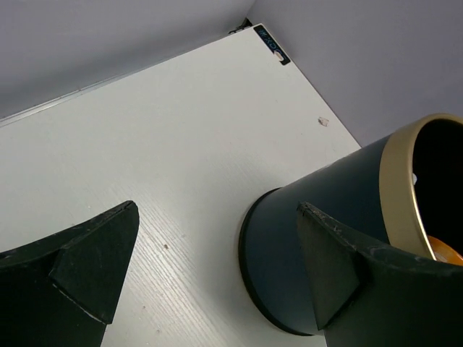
How far does the bin at (340, 191) sit from the gripper fingertips, in centimeters?
Roughly 17cm.
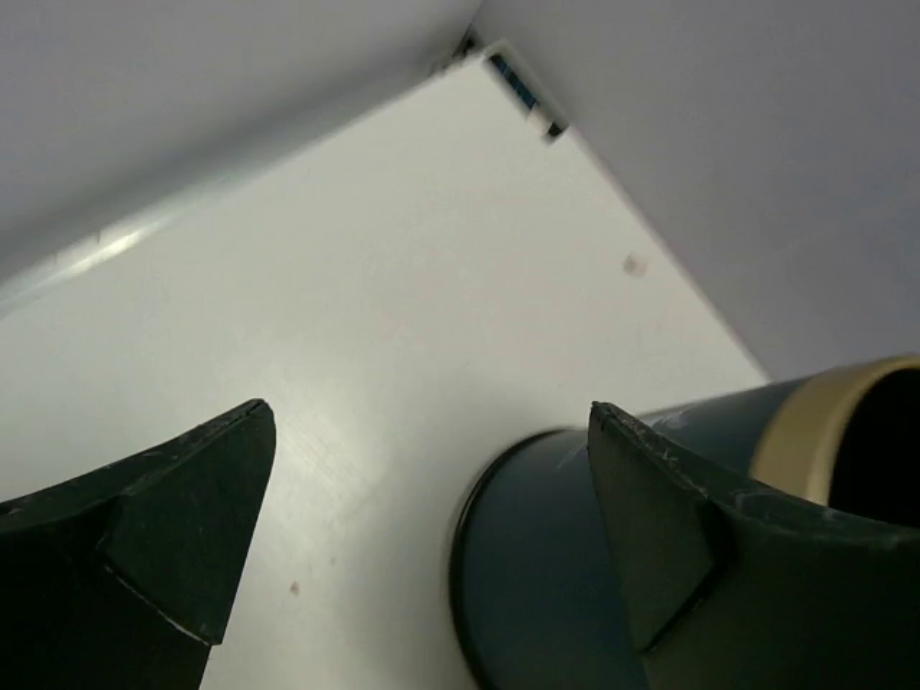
How far does the bin at (548, 574) sit from the gripper fingertips, in centimeters?
Roughly 20cm.
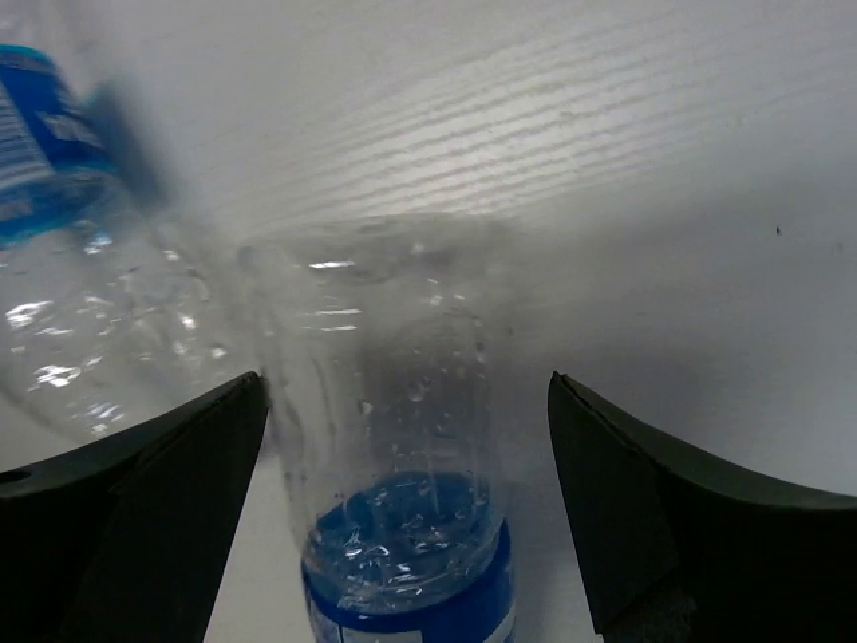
How far does the bottle at (395, 457) sit from the gripper fingertips, in centimeters?
Roughly 6cm.
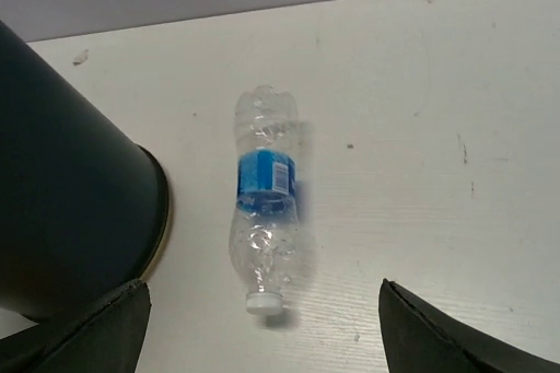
How far does the bin at (30, 194) sit from the gripper fingertips, in centimeters?
Roughly 26cm.
